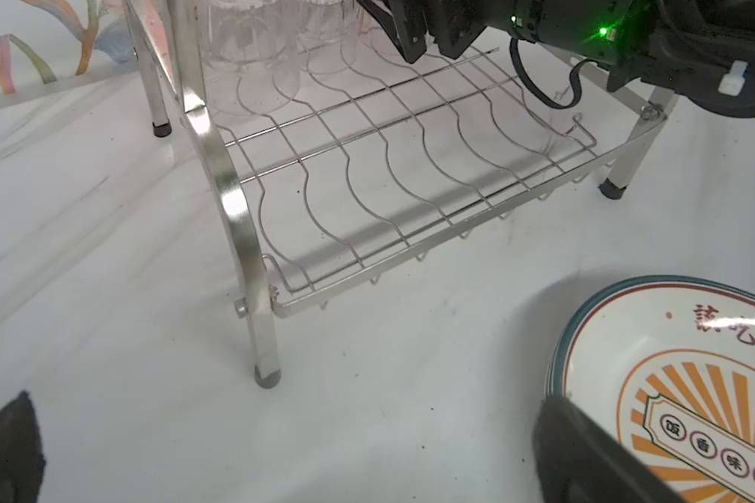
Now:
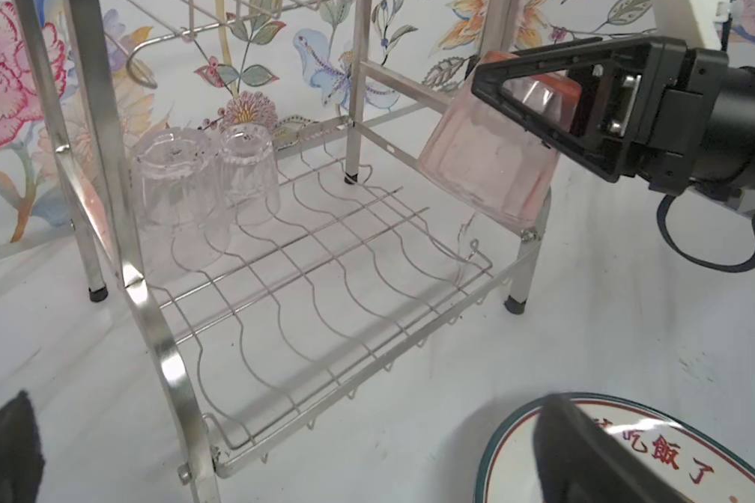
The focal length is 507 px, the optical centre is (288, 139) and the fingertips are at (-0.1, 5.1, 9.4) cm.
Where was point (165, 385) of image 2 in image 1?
[226, 221]
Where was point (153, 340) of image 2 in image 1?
[215, 173]
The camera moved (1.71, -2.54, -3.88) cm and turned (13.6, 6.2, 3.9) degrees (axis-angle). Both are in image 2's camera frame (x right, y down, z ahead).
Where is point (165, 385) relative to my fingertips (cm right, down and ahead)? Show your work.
Match in image 1: (226, 221)
Lens distortion: small, but non-square pixels can throw off triangulation
Depth by eye ≈ 24.5 cm
Right of the camera ≈ -5.9 cm
Down from the camera ≈ 11.2 cm
From the fingertips = (right, down, depth) − fingertips = (-5.9, 11.2, 24.5) − (-0.1, 5.1, 9.4) = (-5.8, 6.1, 15.1) cm
Would the fingertips close on that exact spot? no
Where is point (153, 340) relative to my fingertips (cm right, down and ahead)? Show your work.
Match in image 1: (215, 173)
Lens distortion: small, but non-square pixels can throw off triangulation
Depth by eye ≈ 25.2 cm
Right of the camera ≈ -6.7 cm
Down from the camera ≈ 9.4 cm
From the fingertips = (right, down, depth) − fingertips = (-6.7, 9.4, 25.2) − (-0.1, 5.1, 9.4) = (-6.6, 4.3, 15.8) cm
Would the fingertips close on that exact spot? no
